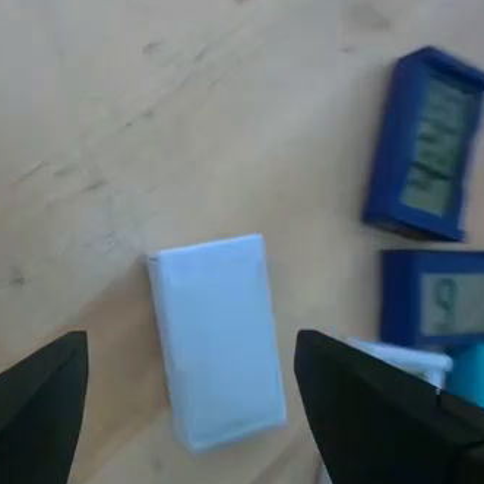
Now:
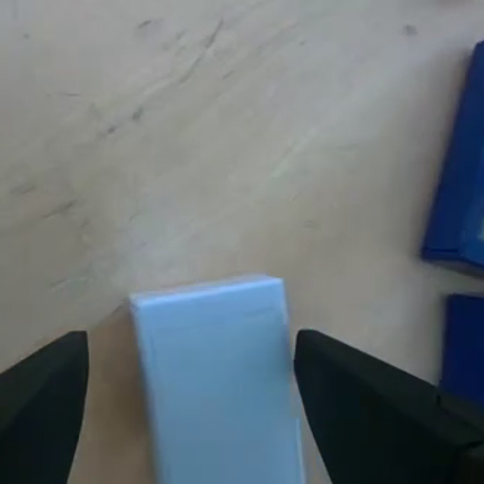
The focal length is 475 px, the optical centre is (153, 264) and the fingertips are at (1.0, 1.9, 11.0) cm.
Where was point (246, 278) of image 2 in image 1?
[234, 236]
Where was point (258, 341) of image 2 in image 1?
[247, 284]
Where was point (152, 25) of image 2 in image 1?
[156, 47]
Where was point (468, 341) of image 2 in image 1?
[398, 283]
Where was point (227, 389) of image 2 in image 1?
[224, 319]
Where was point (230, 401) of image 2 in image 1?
[227, 329]
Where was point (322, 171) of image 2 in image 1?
[287, 155]
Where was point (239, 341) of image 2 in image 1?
[232, 282]
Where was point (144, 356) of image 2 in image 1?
[158, 299]
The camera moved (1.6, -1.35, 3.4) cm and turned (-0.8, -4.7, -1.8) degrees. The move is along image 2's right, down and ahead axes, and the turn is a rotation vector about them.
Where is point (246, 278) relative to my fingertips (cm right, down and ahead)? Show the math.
Same point in image 1: (234, 236)
Lens distortion: small
With the camera's turn undone = (234, 236) rotated by (0.8, 4.7, 1.8) degrees = (276, 232)
Shift in y = 232 − 278 = -46 px
Pixels from centre = 232 − 264 = -32 px
Depth = (focal length × move down − pixels from centre × move ahead) / shift = (475 × (-1.35) − (-32) × 3.4) / (-46) = (-641.25 − (-108.8)) / (-46) = -532.45 / (-46) = 11.6 cm
Right of the camera = (x − centre x) × depth / focal length = (246 − 153) × 11.6 / 475 = 2.3 cm
Down from the camera = (y − centre y) × depth / focal length = (278 − 264) × 11.6 / 475 = 0.3 cm
From the fingertips = (right, down, depth) − fingertips = (2.3, 0.3, 11.6) − (1.0, 1.9, 11.0) = (1.3, -1.6, 0.6) cm
Between the fingers? maybe
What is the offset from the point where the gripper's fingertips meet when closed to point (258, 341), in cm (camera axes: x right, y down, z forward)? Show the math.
Same point in image 1: (247, 284)
Lens distortion: small
With the camera's turn undone = (247, 284) rotated by (0.8, 4.7, 1.8) degrees = (288, 281)
Shift in y = 281 − 341 = -60 px
Pixels from centre = 281 − 264 = 17 px
Depth = (focal length × move down − pixels from centre × move ahead) / shift = (475 × (-1.35) − 17 × 3.4) / (-60) = (-641.25 − 57.8) / (-60) = -699.05 / (-60) = 11.7 cm
Right of the camera = (x − centre x) × depth / focal length = (258 − 153) × 11.7 / 475 = 2.6 cm
Down from the camera = (y − centre y) × depth / focal length = (341 − 264) × 11.7 / 475 = 1.9 cm
From the fingertips = (right, down, depth) − fingertips = (2.6, 1.9, 11.7) − (1.0, 1.9, 11.0) = (1.6, 0.0, 0.7) cm
Between the fingers? maybe
